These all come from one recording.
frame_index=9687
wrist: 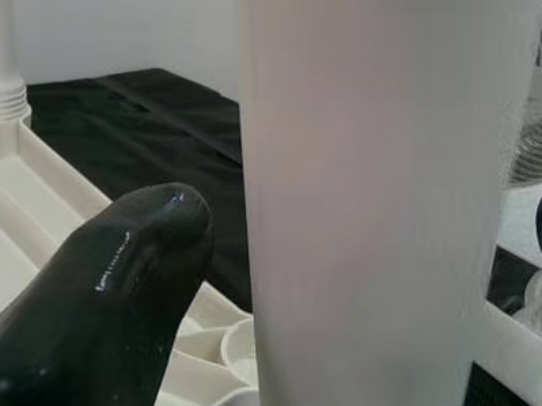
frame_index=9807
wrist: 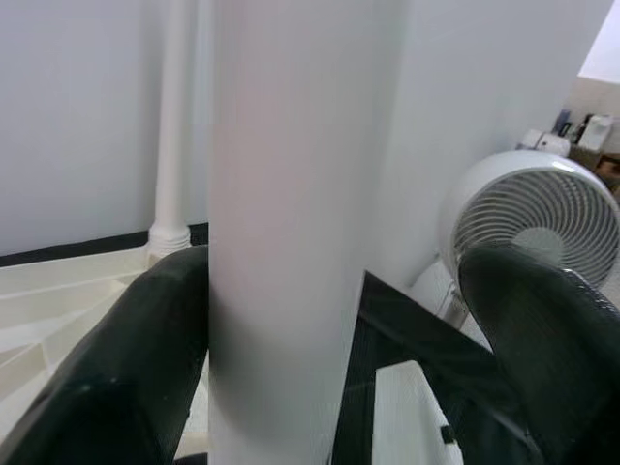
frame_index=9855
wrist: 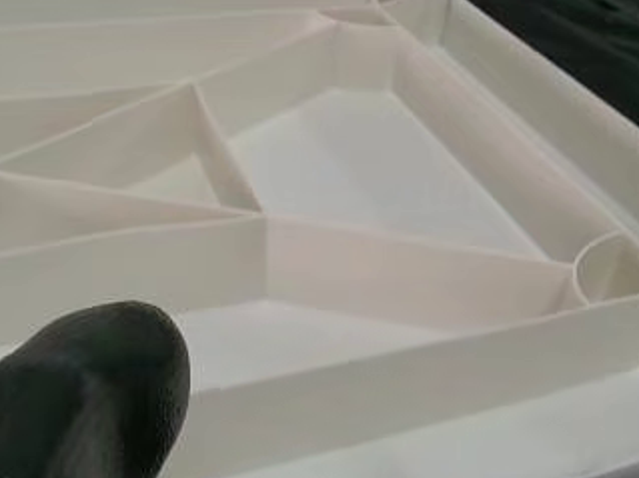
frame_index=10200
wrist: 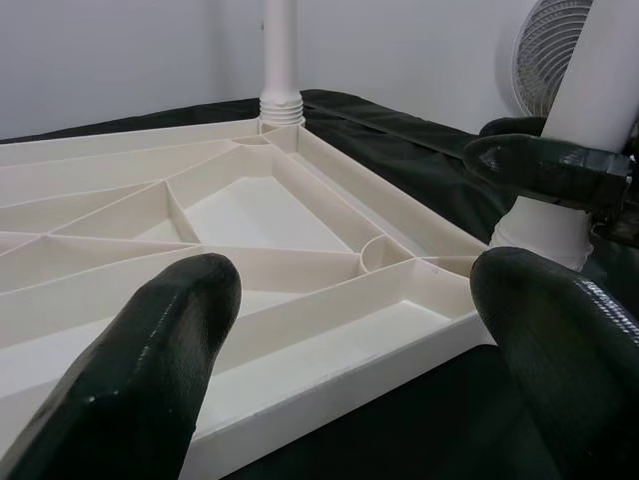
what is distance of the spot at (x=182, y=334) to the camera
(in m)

0.070 metres

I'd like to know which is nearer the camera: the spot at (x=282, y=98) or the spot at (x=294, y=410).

the spot at (x=294, y=410)

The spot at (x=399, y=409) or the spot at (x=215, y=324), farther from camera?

the spot at (x=399, y=409)

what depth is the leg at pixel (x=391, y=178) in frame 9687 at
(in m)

0.068 metres

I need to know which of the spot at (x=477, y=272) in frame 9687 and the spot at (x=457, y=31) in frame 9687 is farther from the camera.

the spot at (x=477, y=272) in frame 9687

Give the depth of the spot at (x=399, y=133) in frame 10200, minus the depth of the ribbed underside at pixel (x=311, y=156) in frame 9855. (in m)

0.171 metres

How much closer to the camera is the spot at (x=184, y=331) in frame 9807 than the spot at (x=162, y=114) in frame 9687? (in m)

0.529 metres

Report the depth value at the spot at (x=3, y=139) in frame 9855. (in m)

0.306 metres

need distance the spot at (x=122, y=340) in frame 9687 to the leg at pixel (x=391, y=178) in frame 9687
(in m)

0.038 metres

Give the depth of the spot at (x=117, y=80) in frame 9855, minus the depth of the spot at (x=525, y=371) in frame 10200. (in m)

0.281 metres

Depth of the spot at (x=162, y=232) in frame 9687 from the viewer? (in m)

0.081 metres

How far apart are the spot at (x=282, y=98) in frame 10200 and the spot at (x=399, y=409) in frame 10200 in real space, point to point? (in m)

0.333 metres

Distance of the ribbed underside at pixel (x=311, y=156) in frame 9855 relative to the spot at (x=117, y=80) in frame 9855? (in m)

0.094 metres

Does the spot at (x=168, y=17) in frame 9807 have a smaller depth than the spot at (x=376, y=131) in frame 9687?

no

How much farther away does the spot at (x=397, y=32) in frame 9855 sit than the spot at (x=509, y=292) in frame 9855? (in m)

0.149 metres

